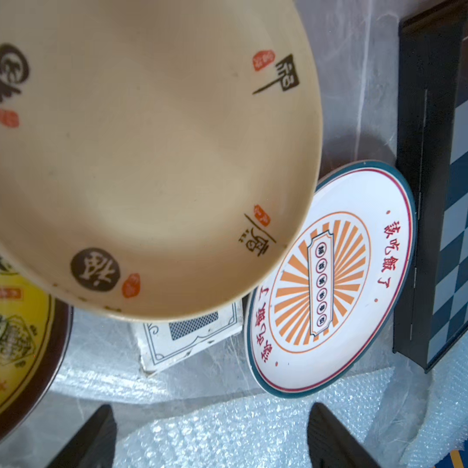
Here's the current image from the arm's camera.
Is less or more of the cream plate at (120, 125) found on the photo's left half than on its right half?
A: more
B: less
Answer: A
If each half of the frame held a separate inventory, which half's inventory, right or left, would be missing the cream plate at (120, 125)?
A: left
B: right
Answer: B
